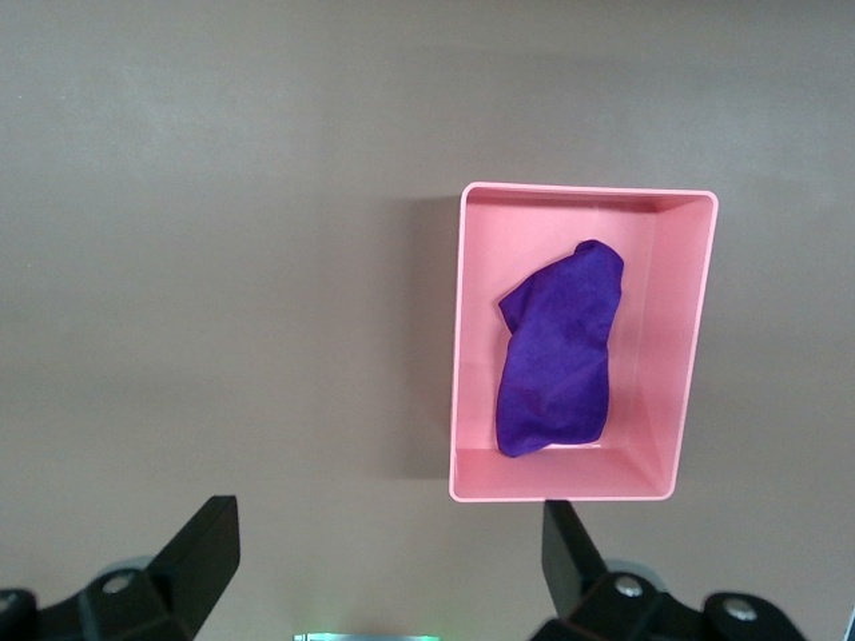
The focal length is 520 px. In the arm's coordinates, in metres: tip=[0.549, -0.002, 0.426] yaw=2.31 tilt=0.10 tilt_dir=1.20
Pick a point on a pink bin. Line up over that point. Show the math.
Pink bin: pixel (517, 227)
Spot straight below the gripper: (401, 299)
Error right in the image: about 0.129 m
Error up in the image: about 0.078 m
Image right, in the arm's axes = (cos(yaw), sin(yaw)) = (cos(2.31), sin(2.31)) = (-0.674, 0.739)
Image up, in the arm's axes = (-sin(yaw), cos(yaw)) = (-0.739, -0.674)
Move = error right * image right + error up * image up = 0.129 * (-0.674, 0.739) + 0.078 * (-0.739, -0.674) = (-0.145, 0.043) m
New position = tip + move = (0.549, -0.002) + (-0.145, 0.043) = (0.404, 0.041) m
Length of the move = sqrt((-0.145)^2 + 0.043^2) = 0.151 m
Lined up to begin with (within 0.02 m)? 0.151 >= 0.02, so no
